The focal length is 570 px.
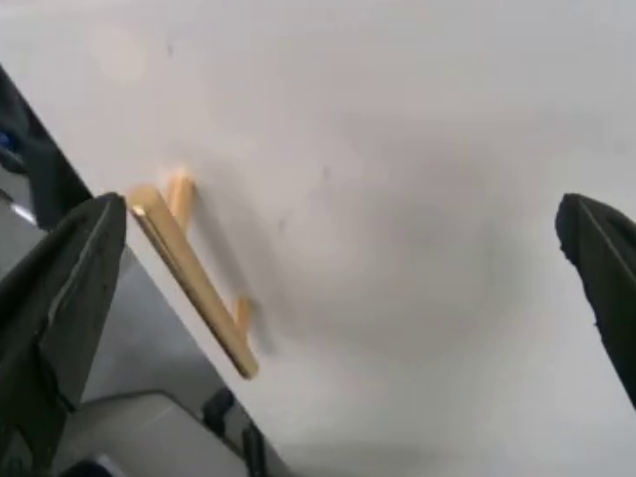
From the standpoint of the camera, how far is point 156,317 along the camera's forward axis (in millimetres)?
968

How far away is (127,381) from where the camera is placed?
2.969 feet

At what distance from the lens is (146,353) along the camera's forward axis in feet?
3.049

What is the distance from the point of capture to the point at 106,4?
15.5 cm

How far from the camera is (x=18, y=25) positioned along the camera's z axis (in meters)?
0.162

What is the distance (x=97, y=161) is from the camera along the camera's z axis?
0.202 meters

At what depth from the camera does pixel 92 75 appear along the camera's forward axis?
0.173 meters

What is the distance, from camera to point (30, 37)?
164mm
